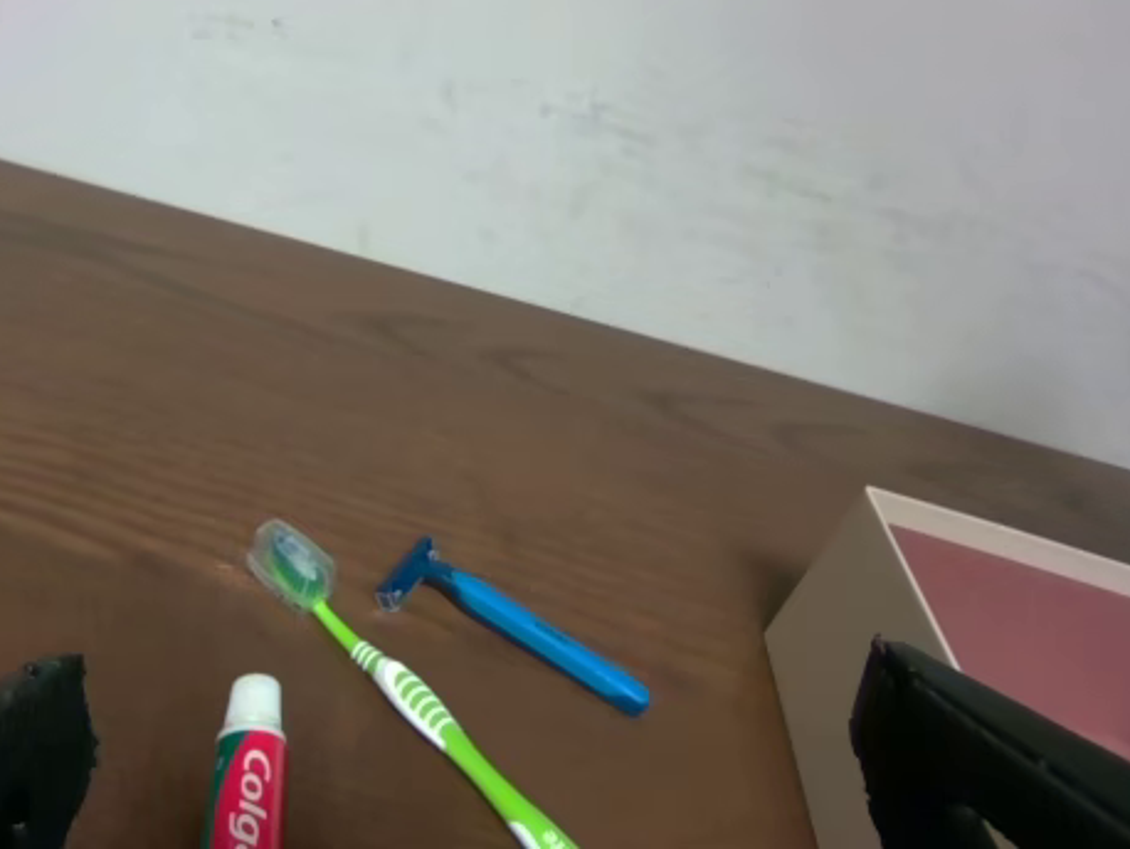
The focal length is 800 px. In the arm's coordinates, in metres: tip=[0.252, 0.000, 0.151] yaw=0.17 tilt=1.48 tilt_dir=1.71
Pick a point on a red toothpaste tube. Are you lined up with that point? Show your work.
Red toothpaste tube: pixel (250, 741)
Going straight down, the gripper lands: below the image
Gap right in the image ≈ -0.020 m
Gap up in the image ≈ 0.088 m
Image right, in the arm's axes = (cos(yaw), sin(yaw)) = (cos(0.17), sin(0.17)) = (0.986, 0.169)
Image up, in the arm's axes = (-sin(yaw), cos(yaw)) = (-0.169, 0.986)
Move = gap right · image right + gap up · image up = -0.020 · (0.986, 0.169) + 0.088 · (-0.169, 0.986) = (-0.035, 0.083) m
Target = tip + move = (0.252, 0.000) + (-0.035, 0.083) = (0.217, 0.083) m
Distance to move = √((-0.035)² + 0.083²) = 0.090 m
Lined up (within 0.02 m)? 0.090 ≥ 0.02, so no
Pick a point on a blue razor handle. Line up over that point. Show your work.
Blue razor handle: pixel (482, 600)
Going straight down, the gripper lands: below the image
Gap right in the image ≈ 0.056 m
Gap up in the image ≈ 0.174 m
Image right, in the arm's axes = (cos(yaw), sin(yaw)) = (cos(0.17), sin(0.17)) = (0.986, 0.169)
Image up, in the arm's axes = (-sin(yaw), cos(yaw)) = (-0.169, 0.986)
Move = gap right · image right + gap up · image up = 0.056 · (0.986, 0.169) + 0.174 · (-0.169, 0.986) = (0.026, 0.181) m
Target = tip + move = (0.252, 0.000) + (0.026, 0.181) = (0.278, 0.181) m
Distance to move = √(0.026² + 0.181²) = 0.183 m
Lined up before moving (within 0.02 m)? 0.183 ≥ 0.02, so no
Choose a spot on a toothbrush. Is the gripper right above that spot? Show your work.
Toothbrush: pixel (289, 563)
Going straight down, the gripper lands: below the image
Gap right in the image ≈ -0.022 m
Gap up in the image ≈ 0.172 m
Image right, in the arm's axes = (cos(yaw), sin(yaw)) = (cos(0.17), sin(0.17)) = (0.986, 0.169)
Image up, in the arm's axes = (-sin(yaw), cos(yaw)) = (-0.169, 0.986)
Move = gap right · image right + gap up · image up = -0.022 · (0.986, 0.169) + 0.172 · (-0.169, 0.986) = (-0.051, 0.166) m
Target = tip + move = (0.252, 0.000) + (-0.051, 0.166) = (0.201, 0.166) m
Distance to move = √((-0.051)² + 0.166²) = 0.174 m
Lined up (within 0.02 m)? 0.174 ≥ 0.02, so no
